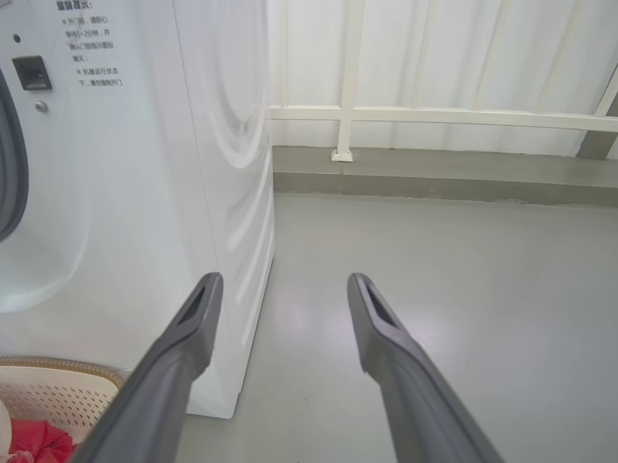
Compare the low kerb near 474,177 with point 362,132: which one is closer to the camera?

The low kerb near 474,177.

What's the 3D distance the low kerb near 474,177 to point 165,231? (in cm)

105 cm.

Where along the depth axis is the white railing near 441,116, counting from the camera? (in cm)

110 cm.

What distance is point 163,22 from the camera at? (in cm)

20 cm.

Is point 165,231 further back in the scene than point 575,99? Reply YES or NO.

NO.

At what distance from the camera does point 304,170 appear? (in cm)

108 cm.

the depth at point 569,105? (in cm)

117 cm.

